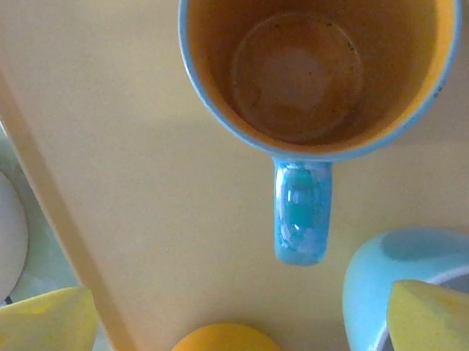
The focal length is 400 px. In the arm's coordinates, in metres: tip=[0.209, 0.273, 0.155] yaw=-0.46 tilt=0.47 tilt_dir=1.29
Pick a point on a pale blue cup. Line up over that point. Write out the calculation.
Pale blue cup: at (378, 274)
Spot straight below the gripper: (261, 215)
Gap right in the image ≈ 0.050 m
Gap up in the image ≈ -0.014 m
Image right, in the arm's axes = (cos(yaw), sin(yaw)) = (cos(-0.46), sin(-0.46)) = (0.896, -0.444)
Image up, in the arm's axes = (-sin(yaw), cos(yaw)) = (0.444, 0.896)
Move = gap right · image right + gap up · image up = 0.050 · (0.896, -0.444) + (-0.014) · (0.444, 0.896) = (0.039, -0.035) m
Goal = tip + move = (0.209, 0.273) + (0.039, -0.035) = (0.248, 0.238) m
Length of the move = √(0.039² + (-0.035)²) = 0.052 m
Already lined up (within 0.02 m)? 0.052 ≥ 0.02, so no
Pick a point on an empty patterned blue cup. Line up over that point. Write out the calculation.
Empty patterned blue cup: at (316, 26)
Spot straight below the gripper: (261, 215)
Gap right in the image ≈ 0.035 m
Gap up in the image ≈ 0.108 m
Image right, in the arm's axes = (cos(yaw), sin(yaw)) = (cos(-0.46), sin(-0.46)) = (0.896, -0.444)
Image up, in the arm's axes = (-sin(yaw), cos(yaw)) = (0.444, 0.896)
Move = gap right · image right + gap up · image up = 0.035 · (0.896, -0.444) + 0.108 · (0.444, 0.896) = (0.079, 0.081) m
Goal = tip + move = (0.209, 0.273) + (0.079, 0.081) = (0.288, 0.354) m
Length of the move = √(0.079² + 0.081²) = 0.113 m
Already lined up (within 0.02 m)? 0.113 ≥ 0.02, so no
